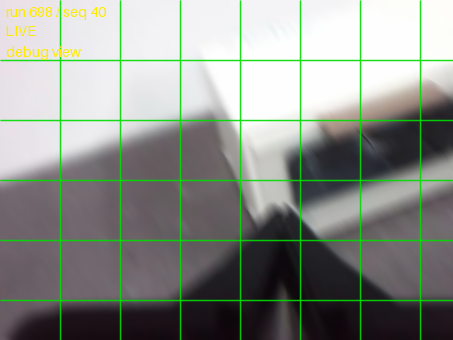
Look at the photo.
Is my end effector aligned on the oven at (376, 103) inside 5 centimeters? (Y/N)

N

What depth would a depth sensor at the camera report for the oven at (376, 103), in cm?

44.3

